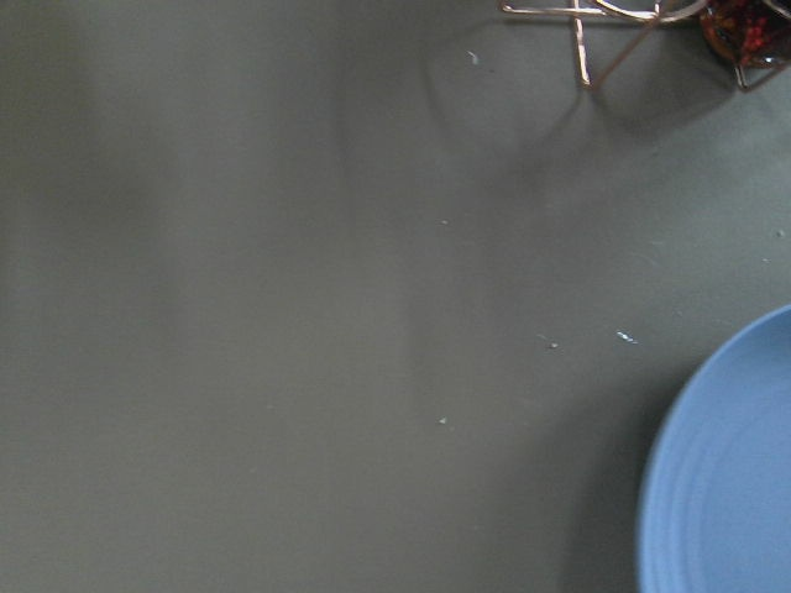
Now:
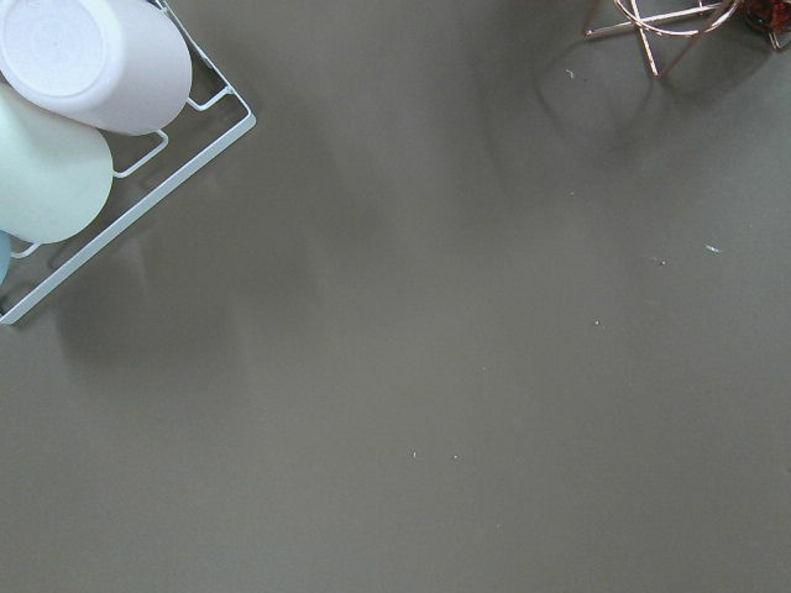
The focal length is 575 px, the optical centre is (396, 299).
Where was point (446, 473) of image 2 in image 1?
out of view
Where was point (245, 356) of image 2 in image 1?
out of view
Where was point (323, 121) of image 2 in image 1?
out of view
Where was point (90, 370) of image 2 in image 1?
out of view
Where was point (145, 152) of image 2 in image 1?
out of view
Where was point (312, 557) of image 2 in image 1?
out of view
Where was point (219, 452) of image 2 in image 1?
out of view
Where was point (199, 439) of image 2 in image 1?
out of view
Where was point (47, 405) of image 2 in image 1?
out of view
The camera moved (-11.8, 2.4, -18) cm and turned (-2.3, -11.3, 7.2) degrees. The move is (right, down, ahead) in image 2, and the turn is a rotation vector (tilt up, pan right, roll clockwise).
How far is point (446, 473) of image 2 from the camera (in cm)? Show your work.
In image 1: out of view, so can't triangulate
Depth by eye ≈ 38.0 cm
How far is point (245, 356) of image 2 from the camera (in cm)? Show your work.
In image 1: out of view, so can't triangulate
Depth by eye ≈ 39.3 cm
